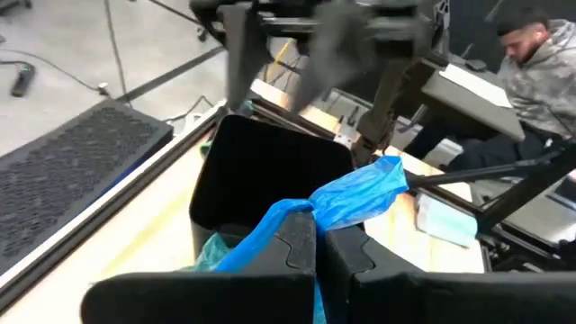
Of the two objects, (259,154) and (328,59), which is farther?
(259,154)

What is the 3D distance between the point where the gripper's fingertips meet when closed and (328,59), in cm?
12.0

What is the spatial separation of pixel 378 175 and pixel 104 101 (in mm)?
1069

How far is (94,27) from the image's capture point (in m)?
2.229

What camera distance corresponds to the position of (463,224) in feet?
2.378

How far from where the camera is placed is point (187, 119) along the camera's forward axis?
1814 millimetres

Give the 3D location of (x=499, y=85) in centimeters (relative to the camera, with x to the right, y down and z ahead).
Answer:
(86.3, -32.9, 118.7)

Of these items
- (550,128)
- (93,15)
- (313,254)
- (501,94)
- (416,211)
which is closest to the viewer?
(313,254)

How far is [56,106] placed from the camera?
1.585 m

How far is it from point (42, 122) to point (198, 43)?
1.449 meters

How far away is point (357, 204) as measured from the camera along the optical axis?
9.6 centimetres

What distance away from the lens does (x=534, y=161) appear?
2.058ft

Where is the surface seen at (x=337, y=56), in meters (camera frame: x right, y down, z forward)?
(0.032, -0.073, 0.194)

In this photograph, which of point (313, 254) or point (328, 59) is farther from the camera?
point (328, 59)

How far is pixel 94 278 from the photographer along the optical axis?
40.8 cm

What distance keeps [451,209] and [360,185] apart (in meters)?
0.755

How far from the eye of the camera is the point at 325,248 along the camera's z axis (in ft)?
0.271

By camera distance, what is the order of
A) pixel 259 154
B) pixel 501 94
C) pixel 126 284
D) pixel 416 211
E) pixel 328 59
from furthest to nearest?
pixel 501 94, pixel 416 211, pixel 259 154, pixel 328 59, pixel 126 284

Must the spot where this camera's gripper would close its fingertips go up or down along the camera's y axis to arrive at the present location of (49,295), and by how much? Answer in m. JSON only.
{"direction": "down", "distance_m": 0.152}

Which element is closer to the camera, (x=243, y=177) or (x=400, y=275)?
(x=400, y=275)

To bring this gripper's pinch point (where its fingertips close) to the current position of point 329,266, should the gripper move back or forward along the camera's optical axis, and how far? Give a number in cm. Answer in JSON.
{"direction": "back", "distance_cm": 3.0}

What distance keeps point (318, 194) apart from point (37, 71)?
2.284 meters

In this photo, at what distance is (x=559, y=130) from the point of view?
1.423 m

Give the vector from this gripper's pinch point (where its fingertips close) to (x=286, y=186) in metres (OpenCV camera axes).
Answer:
(-0.016, 0.016, 0.361)

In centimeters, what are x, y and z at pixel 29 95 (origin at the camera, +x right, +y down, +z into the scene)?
(-142.3, -37.7, 157.2)

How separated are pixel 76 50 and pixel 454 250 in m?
2.448

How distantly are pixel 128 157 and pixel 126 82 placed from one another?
138.2 centimetres
